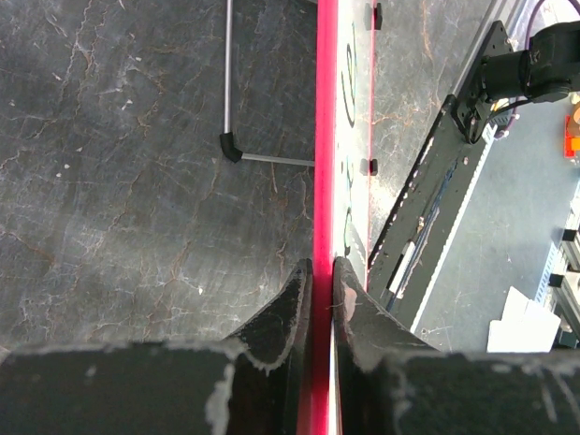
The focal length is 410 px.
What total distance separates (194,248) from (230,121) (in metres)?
0.108

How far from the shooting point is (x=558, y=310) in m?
0.805

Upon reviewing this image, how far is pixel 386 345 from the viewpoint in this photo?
0.244 ft

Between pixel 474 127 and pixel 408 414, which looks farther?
pixel 474 127

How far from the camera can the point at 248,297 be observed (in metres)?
0.361

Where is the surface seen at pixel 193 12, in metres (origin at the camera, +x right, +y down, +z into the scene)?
(-0.073, -0.157, 0.316)

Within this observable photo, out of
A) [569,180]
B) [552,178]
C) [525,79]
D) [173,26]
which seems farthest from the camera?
[569,180]

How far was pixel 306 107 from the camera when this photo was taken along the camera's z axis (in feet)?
1.266

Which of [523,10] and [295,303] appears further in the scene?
[523,10]

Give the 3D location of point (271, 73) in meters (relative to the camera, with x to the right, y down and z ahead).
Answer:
(-0.015, -0.128, 0.361)

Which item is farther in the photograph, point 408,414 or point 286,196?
point 286,196

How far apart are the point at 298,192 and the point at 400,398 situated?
0.358 m

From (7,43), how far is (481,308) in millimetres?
646

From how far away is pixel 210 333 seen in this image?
0.342 metres

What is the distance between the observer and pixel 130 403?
0.112 feet

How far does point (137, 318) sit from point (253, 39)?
0.243 m

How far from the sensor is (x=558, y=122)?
0.777 meters

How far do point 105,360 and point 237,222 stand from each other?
31.5 cm

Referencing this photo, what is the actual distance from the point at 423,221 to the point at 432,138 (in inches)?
4.29

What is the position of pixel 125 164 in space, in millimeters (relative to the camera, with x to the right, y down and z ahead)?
(-114, -37, 295)

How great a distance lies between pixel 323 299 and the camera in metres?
0.104

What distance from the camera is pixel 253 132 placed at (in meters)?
0.354

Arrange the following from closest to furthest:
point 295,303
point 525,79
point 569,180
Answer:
point 295,303, point 525,79, point 569,180
